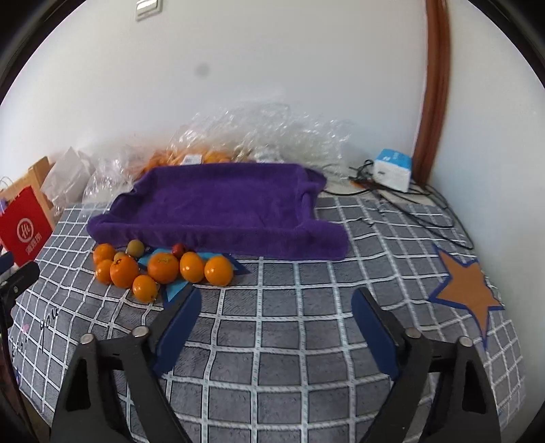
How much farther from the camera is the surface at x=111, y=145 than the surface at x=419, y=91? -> roughly 0.097 metres
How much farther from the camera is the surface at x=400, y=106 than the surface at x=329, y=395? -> roughly 0.303 metres
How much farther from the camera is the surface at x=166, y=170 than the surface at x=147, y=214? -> roughly 0.077 metres
